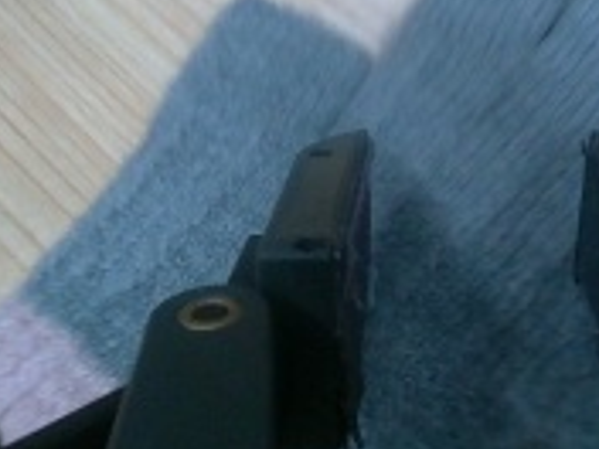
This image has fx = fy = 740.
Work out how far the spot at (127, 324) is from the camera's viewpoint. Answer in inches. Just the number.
4.3
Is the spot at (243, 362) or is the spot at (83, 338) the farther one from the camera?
spot at (83, 338)
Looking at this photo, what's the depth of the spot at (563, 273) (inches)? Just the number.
3.8
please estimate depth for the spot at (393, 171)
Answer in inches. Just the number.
4.0
